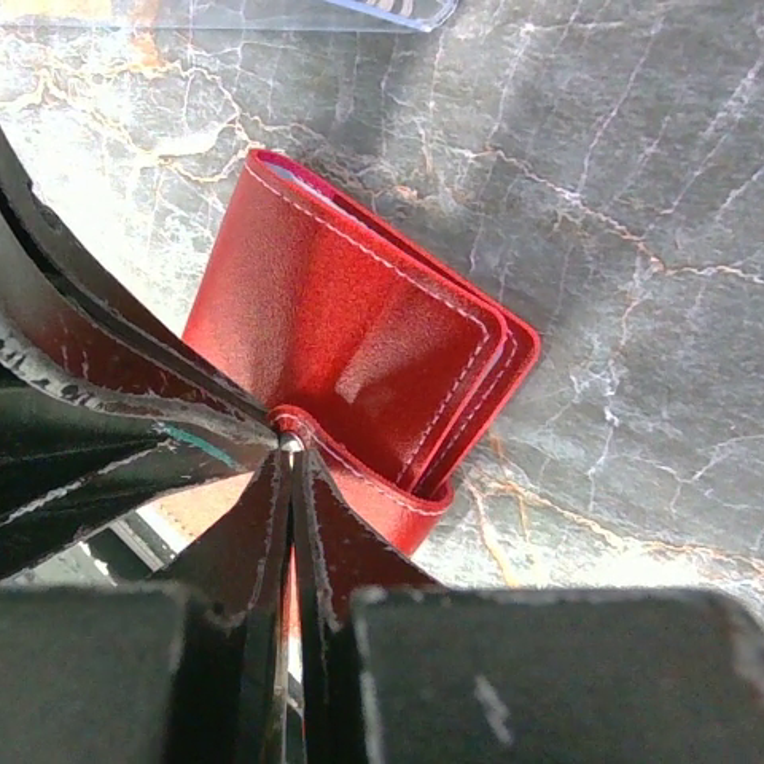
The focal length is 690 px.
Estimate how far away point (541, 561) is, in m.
0.15
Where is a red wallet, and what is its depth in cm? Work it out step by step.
Location: (343, 325)
Endpoints: (212, 256), (473, 443)
Size in pixels = √((473 − 212)² + (443 − 256)²) = 321 px
Real size ≈ 7.6 cm
Distance = focal length × real size / size in pixels = 690 × 7.6 / 321 = 16.3 cm
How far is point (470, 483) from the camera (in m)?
0.16
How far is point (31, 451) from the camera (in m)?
0.12
